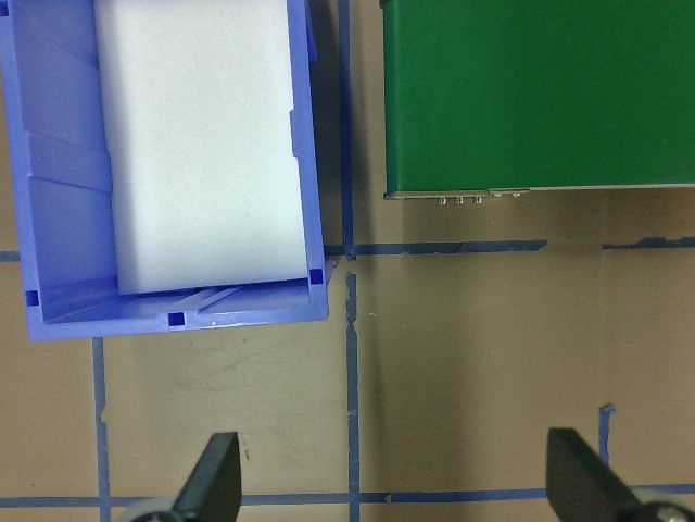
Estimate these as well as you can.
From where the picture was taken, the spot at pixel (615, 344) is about 471 millimeters away.
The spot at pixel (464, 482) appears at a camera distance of 480 millimeters.
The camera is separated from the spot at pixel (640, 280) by 467 millimeters.
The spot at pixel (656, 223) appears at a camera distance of 464 millimeters.
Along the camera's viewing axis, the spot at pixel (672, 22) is 387 millimeters out.
